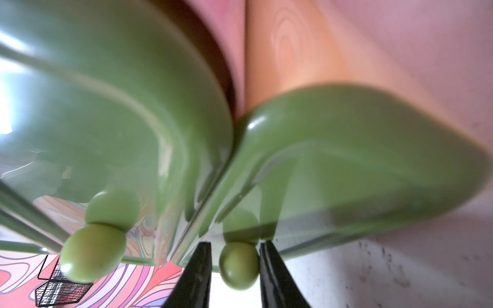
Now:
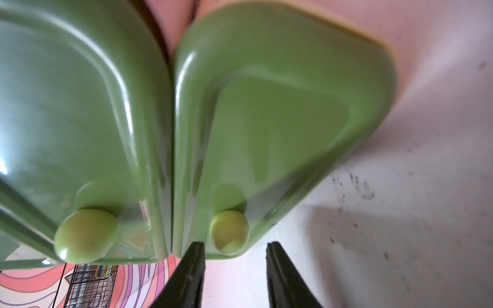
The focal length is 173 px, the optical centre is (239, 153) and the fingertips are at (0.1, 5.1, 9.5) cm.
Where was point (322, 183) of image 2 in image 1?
[349, 243]
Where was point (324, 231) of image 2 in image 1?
[340, 292]
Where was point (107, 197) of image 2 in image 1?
[120, 216]
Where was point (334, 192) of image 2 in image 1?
[359, 258]
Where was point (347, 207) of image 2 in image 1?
[372, 281]
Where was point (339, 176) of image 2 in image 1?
[368, 244]
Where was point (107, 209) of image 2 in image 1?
[117, 226]
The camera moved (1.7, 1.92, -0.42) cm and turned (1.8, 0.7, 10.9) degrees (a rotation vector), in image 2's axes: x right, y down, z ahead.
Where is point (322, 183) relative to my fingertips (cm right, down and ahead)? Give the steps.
In image 1: (349, 243)
Lens distortion: small, but non-square pixels can throw off triangulation
Depth by eye ≈ 9.4 cm
Right of the camera = (x - centre x) * depth / focal length = (322 - 239) * 9.4 / 173 = 4.5 cm
Down from the camera = (y - centre y) * depth / focal length = (183 - 153) * 9.4 / 173 = 1.6 cm
Offset = (right, down, depth) - fingertips = (4.5, 1.6, 9.4) - (0.1, 5.1, 9.5) = (4.4, -3.5, -0.1) cm
Between the fingers? no
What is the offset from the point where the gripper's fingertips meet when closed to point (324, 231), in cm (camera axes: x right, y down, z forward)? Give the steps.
In image 1: (340, 292)
Lens distortion: small, but non-square pixels can throw off triangulation
Depth by eye ≈ 8.9 cm
Right of the camera ≈ 4.4 cm
Down from the camera ≈ 3.7 cm
Offset = (right, down, depth) - fingertips = (4.4, 3.7, 8.9) - (0.1, 5.1, 9.5) = (4.3, -1.4, -0.6) cm
Between the fingers? maybe
